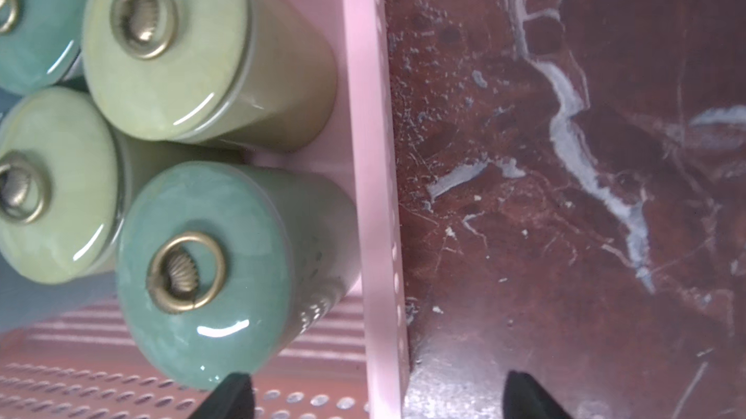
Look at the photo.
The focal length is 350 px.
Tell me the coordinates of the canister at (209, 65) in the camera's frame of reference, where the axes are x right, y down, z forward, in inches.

-2.3, -1.6, 4.8

